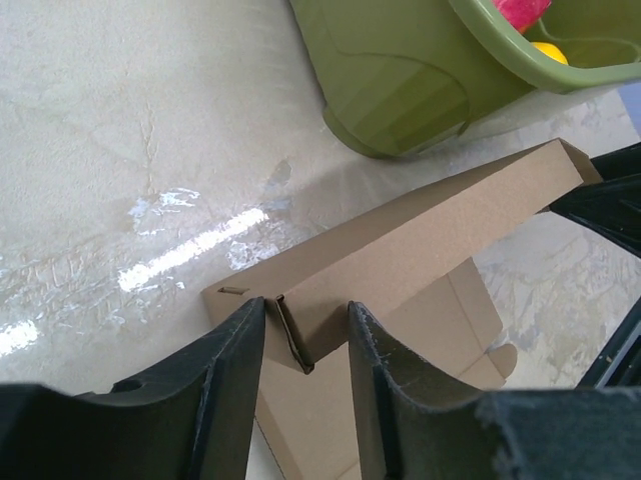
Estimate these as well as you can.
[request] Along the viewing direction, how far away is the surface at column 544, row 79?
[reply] That's 7.1 in.
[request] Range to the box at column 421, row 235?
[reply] It's about 6.9 in away.
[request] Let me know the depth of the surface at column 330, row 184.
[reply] Close to 12.3 in.
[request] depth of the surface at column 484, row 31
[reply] Roughly 6.7 in.
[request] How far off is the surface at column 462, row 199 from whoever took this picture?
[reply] Roughly 7.5 in.
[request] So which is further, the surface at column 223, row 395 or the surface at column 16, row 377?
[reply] I think the surface at column 16, row 377.
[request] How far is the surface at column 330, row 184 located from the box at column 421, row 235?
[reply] Just about 5.9 in.
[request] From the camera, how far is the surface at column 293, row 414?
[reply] Roughly 10.6 in from the viewpoint.
